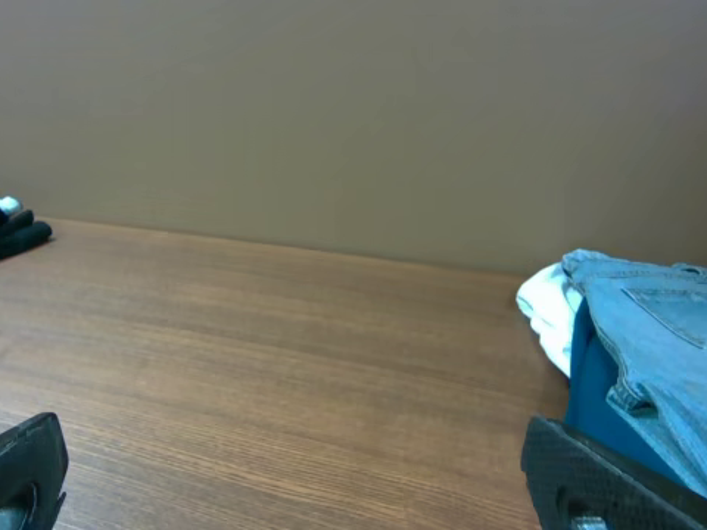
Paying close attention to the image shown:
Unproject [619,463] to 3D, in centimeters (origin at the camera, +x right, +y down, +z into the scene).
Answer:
(4.0, 3.0, 7.6)

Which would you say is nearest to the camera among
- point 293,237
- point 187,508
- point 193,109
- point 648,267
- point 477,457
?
point 187,508

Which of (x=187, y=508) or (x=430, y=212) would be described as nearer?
(x=187, y=508)

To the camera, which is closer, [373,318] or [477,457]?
[477,457]

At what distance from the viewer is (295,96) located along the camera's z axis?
564 mm

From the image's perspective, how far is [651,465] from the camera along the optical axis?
0.32 m

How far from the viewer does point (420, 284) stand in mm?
576

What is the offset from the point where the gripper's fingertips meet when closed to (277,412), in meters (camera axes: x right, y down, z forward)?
(-0.049, 0.079, 0.269)

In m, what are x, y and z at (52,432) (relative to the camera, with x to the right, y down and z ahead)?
(-0.057, 0.032, 0.084)

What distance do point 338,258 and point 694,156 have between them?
0.40 meters

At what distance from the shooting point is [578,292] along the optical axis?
20.14 inches

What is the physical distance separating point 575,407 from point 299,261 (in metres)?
0.35

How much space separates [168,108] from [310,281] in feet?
0.95

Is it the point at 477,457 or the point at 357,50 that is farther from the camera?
the point at 357,50

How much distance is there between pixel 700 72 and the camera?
19.80 inches

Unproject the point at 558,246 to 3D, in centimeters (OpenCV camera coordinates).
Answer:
(24.5, -2.2, 60.2)

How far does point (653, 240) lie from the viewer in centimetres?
58.2

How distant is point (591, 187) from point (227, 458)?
0.48 meters

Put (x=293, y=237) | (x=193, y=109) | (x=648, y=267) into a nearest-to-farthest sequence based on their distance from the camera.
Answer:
(x=648, y=267) → (x=193, y=109) → (x=293, y=237)

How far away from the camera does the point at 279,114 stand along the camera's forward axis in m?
0.58

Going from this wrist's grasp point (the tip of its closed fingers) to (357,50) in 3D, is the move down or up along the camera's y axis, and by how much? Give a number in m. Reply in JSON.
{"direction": "up", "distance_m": 0.273}

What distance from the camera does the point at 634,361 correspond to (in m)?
0.37

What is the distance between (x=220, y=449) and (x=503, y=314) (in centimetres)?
33.2

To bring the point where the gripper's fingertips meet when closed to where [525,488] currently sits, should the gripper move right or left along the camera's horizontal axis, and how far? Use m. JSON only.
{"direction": "right", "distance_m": 0.121}

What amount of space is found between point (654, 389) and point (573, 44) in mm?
348

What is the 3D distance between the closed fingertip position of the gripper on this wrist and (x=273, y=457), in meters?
0.25

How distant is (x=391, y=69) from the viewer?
0.54 metres
